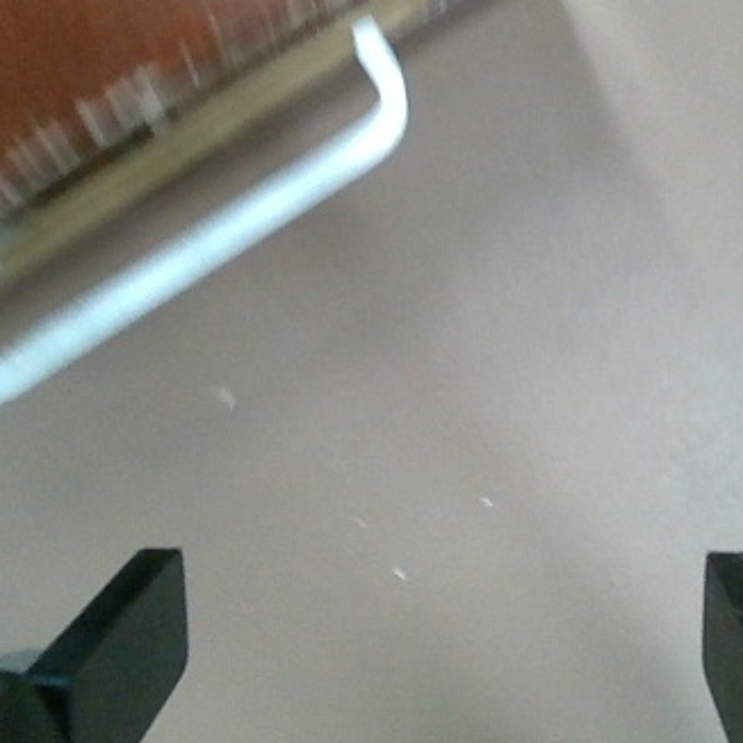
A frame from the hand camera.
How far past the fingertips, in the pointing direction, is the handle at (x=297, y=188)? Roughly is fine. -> roughly 13 cm
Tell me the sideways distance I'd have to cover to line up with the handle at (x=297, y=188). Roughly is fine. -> 5 cm left
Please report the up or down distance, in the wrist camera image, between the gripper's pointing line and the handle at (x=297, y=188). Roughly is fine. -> 8 cm up
